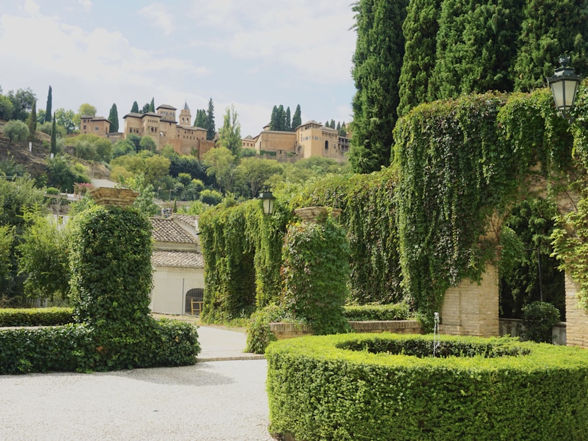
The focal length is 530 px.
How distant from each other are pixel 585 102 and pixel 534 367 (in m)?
7.04

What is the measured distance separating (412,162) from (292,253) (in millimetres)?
3922

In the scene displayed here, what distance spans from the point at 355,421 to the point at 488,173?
7.86 m

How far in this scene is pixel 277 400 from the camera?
4.97 metres

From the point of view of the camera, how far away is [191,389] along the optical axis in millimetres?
7303

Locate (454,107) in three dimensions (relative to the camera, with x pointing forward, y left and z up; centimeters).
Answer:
(1148, -346, 244)

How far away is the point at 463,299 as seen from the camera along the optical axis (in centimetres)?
1142

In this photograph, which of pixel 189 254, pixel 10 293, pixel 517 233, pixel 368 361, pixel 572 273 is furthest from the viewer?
pixel 189 254

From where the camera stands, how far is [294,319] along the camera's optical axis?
1009 cm

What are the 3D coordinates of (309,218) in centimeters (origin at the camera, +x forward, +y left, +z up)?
(1040, -30, 4)

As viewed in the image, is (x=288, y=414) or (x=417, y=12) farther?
(x=417, y=12)

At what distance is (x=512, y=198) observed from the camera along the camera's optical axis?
1077 centimetres

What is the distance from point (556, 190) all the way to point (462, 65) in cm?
916

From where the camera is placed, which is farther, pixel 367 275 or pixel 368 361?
pixel 367 275

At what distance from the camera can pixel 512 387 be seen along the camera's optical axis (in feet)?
13.6

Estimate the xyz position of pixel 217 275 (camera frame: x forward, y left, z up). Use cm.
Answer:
(2138, 304, -220)

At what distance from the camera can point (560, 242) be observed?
33.2 ft

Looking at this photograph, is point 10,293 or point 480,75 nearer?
point 480,75

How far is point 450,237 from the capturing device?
1148 centimetres

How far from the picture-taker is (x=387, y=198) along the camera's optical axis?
1343 cm

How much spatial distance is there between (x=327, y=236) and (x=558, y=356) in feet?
18.2

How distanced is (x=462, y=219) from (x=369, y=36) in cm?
1470

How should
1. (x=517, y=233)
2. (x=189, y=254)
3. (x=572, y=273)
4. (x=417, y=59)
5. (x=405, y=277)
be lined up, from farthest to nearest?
(x=189, y=254), (x=417, y=59), (x=517, y=233), (x=405, y=277), (x=572, y=273)
